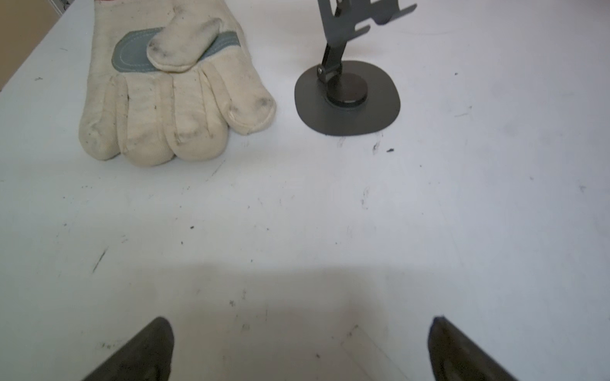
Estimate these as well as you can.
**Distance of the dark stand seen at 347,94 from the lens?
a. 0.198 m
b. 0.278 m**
a

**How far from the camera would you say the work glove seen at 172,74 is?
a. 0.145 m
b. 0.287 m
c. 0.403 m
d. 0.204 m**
d

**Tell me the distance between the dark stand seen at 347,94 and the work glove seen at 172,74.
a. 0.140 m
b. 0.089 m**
a

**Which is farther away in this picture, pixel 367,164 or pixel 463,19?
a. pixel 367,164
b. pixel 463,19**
b

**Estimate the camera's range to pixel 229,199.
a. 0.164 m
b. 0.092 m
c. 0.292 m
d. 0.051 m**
a

